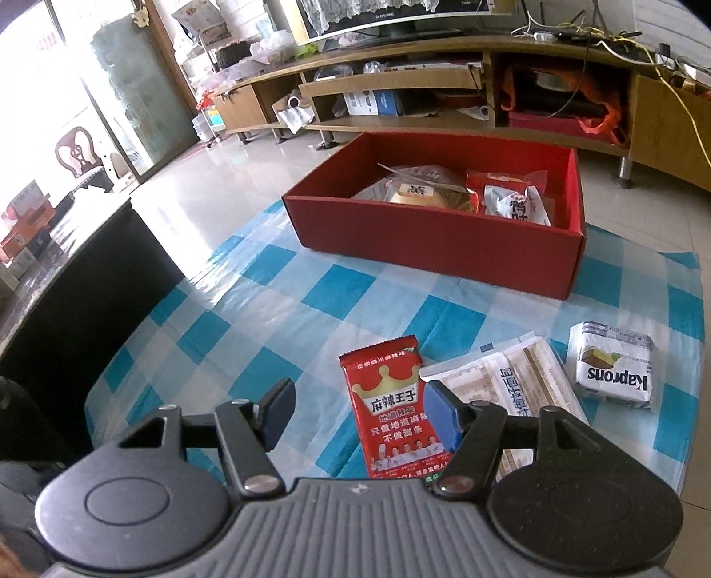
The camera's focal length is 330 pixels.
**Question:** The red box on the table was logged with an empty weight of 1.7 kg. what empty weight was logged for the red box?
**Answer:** The red box's logged empty weight is 1.7 kg.

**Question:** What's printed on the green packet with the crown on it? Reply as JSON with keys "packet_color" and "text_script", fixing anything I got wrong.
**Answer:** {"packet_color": "red, not green", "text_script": "Chinese characters"}

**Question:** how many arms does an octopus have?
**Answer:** An octopus has eight arms.

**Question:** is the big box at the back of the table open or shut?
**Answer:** Open at the top

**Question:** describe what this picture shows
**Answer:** A black gripper reaches over a table with a blue and white checked cover, where a few snack packets lie in front of a red box holding more packets, with a wooden TV stand behind.

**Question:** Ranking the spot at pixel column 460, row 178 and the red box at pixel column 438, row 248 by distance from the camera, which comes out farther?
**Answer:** The spot at pixel column 460, row 178.

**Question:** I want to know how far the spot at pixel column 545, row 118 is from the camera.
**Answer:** Approx. 671 millimeters.

